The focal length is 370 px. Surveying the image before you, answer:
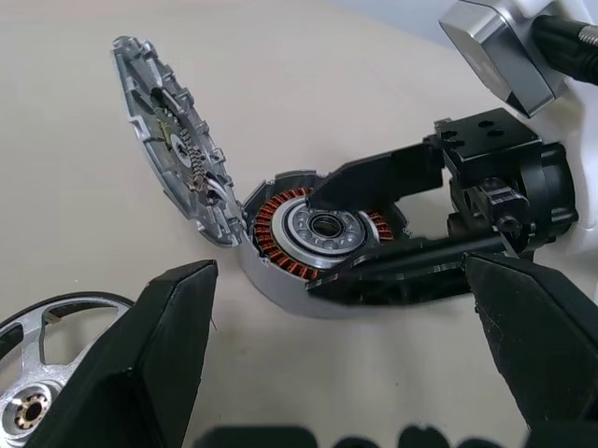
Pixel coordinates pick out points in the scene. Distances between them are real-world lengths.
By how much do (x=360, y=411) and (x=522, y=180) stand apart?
10.7 cm

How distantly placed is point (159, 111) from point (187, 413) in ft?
0.323

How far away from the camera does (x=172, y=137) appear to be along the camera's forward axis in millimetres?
130

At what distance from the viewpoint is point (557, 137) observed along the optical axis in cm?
12.9

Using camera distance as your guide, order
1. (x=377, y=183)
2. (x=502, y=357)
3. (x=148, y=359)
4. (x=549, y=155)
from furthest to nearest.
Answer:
1. (x=377, y=183)
2. (x=549, y=155)
3. (x=502, y=357)
4. (x=148, y=359)

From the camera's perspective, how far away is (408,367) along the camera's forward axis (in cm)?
16.5

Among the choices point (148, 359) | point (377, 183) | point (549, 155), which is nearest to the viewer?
point (148, 359)

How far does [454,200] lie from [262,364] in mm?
109

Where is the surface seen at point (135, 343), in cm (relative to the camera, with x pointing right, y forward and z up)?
(-2.9, 6.4, -2.0)

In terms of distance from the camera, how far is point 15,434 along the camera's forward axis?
96 millimetres

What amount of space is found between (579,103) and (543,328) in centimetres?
8.5

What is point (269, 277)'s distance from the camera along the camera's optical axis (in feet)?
0.539

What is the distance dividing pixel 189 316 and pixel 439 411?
12.4 cm

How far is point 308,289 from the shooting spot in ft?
0.513

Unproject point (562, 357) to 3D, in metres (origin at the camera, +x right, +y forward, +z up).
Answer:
(0.047, 0.066, -0.024)

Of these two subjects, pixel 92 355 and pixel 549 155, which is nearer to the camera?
pixel 92 355

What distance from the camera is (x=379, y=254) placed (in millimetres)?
140

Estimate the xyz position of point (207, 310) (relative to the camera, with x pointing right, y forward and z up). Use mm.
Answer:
(-24, 98, -22)

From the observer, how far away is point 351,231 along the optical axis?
0.184 m

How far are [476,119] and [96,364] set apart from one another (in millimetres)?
156

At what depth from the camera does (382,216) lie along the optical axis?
19.4 cm

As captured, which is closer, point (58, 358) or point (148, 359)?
point (148, 359)

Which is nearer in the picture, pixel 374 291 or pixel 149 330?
pixel 149 330
